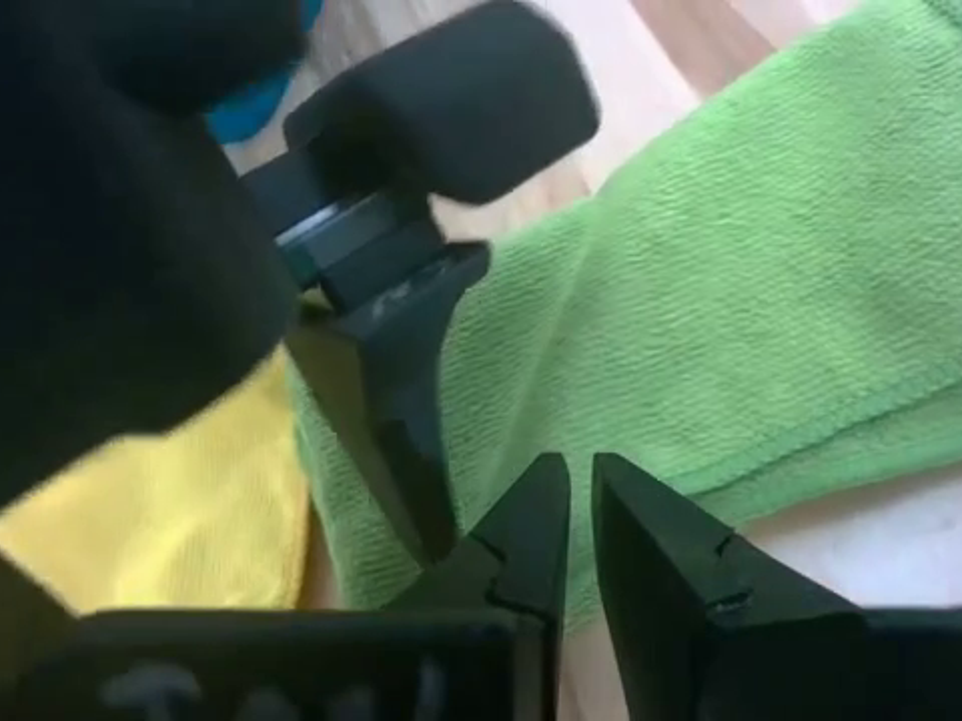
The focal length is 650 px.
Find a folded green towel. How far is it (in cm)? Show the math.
Location: (834, 281)
Edge pixels: (708, 104), (859, 484)
Span in the image = sqrt((859 - 708)^2 + (484 - 104)^2) = 409 px
Physical span ≈ 10.1 cm
Depth = focal length * physical span / span in the image = 650 * 10.1 / 409 = 16.1 cm
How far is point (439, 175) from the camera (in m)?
0.098
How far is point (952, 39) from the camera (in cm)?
14.5
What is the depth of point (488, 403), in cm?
16.6
